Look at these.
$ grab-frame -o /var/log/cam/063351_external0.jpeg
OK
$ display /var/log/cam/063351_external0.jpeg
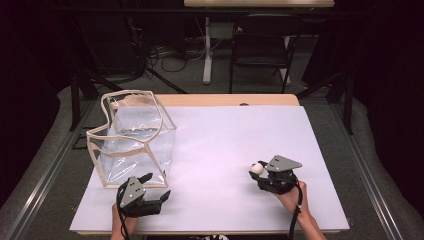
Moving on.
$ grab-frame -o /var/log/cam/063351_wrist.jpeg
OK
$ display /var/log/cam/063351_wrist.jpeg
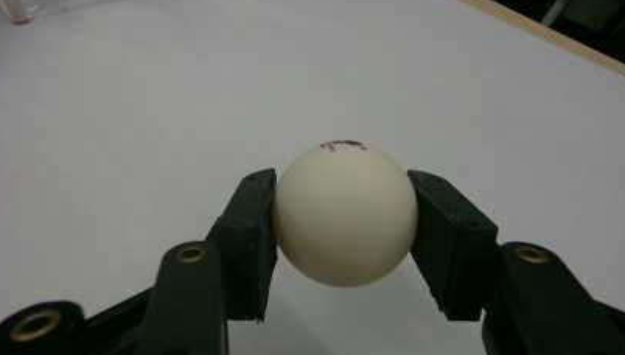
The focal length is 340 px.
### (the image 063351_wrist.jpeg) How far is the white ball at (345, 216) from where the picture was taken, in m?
0.075 m

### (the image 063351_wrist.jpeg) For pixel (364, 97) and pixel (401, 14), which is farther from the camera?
Pixel (401, 14)

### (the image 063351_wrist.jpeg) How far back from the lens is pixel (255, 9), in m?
0.296 m

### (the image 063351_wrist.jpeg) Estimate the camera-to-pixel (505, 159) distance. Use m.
0.219 m

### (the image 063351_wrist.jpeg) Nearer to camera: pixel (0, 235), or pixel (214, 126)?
Pixel (0, 235)

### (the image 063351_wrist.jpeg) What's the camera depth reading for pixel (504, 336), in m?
0.064 m

